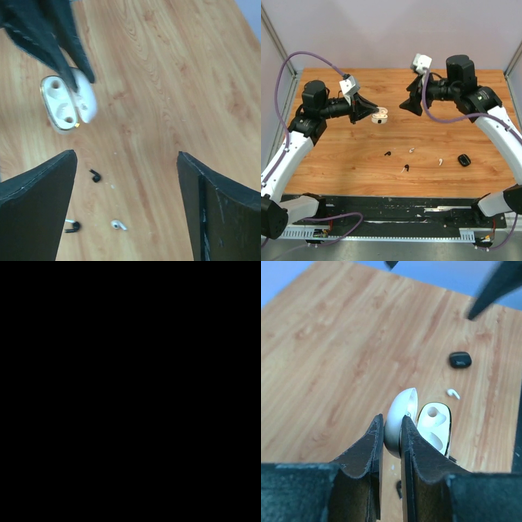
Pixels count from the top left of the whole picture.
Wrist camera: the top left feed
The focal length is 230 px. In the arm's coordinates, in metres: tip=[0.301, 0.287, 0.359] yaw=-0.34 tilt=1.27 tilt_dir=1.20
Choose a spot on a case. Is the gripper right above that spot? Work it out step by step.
Case: pixel (63, 101)
Spot straight below the gripper: (114, 203)
Offset right in the image ≈ -0.054 m
Offset up in the image ≈ 0.060 m
Image right, in the arm's axes = (cos(yaw), sin(yaw)) = (cos(-0.34), sin(-0.34)) = (0.943, -0.333)
Image up, in the arm's axes = (-sin(yaw), cos(yaw)) = (0.333, 0.943)
Move = offset right * image right + offset up * image up = -0.054 * (0.943, -0.333) + 0.060 * (0.333, 0.943) = (-0.031, 0.075) m
New position = tip + move = (0.301, 0.287) + (-0.031, 0.075) = (0.270, 0.362) m
Length of the move = sqrt((-0.031)^2 + 0.075^2) = 0.081 m
Lined up (within 0.02 m)? 0.081 >= 0.02, so no
